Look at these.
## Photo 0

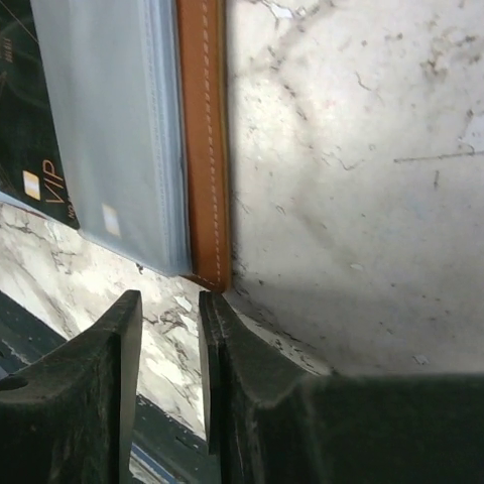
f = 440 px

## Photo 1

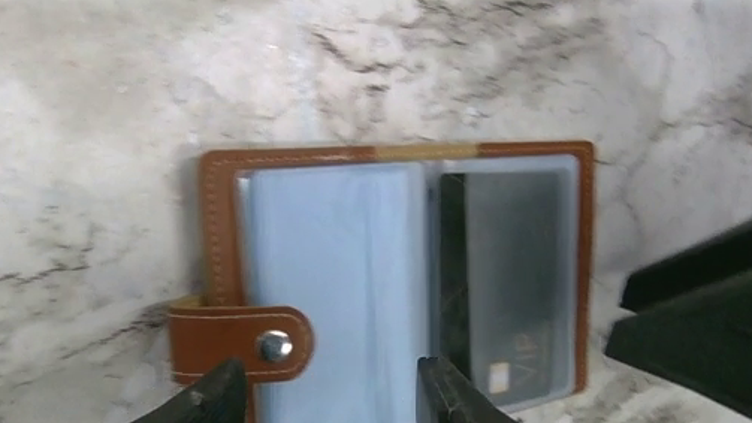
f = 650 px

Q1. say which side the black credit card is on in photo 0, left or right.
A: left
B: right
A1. A

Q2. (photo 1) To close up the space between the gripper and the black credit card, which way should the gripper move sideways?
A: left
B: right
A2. B

